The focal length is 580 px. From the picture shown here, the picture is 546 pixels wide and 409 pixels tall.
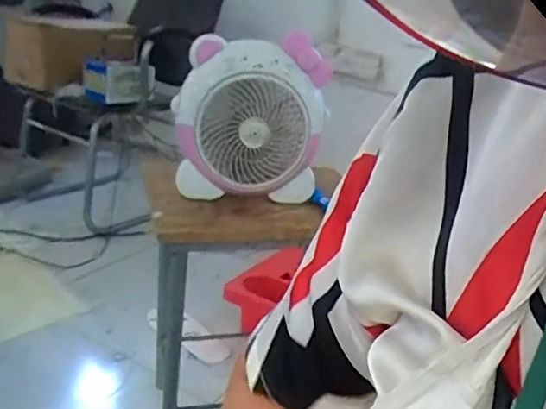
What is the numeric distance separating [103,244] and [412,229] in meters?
1.801

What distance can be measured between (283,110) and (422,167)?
723mm

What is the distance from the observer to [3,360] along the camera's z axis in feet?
4.606

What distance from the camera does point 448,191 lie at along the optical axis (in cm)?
25.5

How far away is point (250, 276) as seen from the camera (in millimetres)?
1519

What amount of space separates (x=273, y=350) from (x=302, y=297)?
4.4cm

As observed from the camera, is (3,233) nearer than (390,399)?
No

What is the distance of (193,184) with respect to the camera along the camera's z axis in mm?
951

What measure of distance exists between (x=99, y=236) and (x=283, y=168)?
45.30 inches

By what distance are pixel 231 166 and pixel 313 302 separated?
66.1 cm

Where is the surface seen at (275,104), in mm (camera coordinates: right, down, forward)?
(4, -163, 945)

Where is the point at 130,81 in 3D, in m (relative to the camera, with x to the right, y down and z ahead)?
(-0.483, -0.416, 1.950)

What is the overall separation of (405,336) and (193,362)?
45.71 inches

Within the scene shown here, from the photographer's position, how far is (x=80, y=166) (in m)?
2.282

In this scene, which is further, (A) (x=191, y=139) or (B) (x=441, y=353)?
(A) (x=191, y=139)

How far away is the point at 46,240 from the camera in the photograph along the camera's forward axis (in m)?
1.900

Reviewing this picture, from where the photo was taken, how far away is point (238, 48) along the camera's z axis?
0.955 m

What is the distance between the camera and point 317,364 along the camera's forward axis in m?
0.333

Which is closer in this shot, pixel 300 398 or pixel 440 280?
pixel 440 280

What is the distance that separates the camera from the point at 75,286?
1.614 m

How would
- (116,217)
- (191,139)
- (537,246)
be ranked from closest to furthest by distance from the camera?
(537,246), (191,139), (116,217)

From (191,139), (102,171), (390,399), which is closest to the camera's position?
(390,399)

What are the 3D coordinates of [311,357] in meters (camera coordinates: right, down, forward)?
(0.022, 0.089, 0.334)
